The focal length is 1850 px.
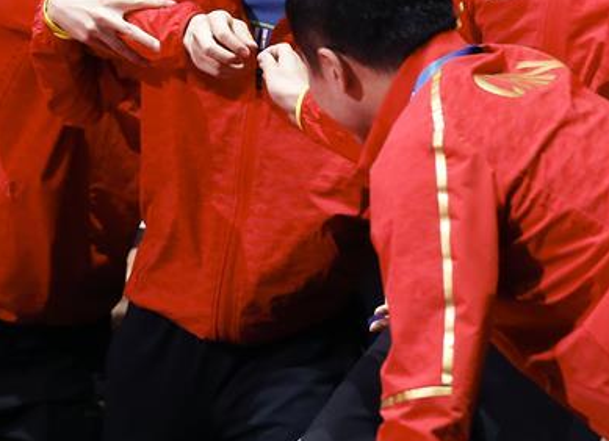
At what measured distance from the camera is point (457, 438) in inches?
94.0

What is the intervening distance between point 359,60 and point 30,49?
3.23 feet

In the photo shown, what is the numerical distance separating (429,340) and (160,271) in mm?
1086

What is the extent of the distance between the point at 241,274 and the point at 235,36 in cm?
44

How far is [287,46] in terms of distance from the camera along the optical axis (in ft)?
10.5

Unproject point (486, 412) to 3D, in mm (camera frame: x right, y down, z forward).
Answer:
(286, 302, 2922)

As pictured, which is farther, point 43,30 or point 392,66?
point 43,30

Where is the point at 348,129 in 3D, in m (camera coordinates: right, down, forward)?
(0.07, -0.14, 2.84)

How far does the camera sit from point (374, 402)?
3012mm

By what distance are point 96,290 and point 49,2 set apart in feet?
2.20

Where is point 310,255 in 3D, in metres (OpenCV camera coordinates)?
(0.01, 0.06, 3.30)

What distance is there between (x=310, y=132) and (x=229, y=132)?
0.29m

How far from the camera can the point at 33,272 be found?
12.1ft

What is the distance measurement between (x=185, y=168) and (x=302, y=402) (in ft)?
1.55

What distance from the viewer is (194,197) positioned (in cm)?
336

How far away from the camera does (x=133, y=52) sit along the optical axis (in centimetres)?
328

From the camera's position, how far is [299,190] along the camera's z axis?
3.31 m

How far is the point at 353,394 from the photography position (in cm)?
304

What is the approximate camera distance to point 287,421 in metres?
3.33

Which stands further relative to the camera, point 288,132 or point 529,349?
point 288,132

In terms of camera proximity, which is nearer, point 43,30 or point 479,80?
point 479,80
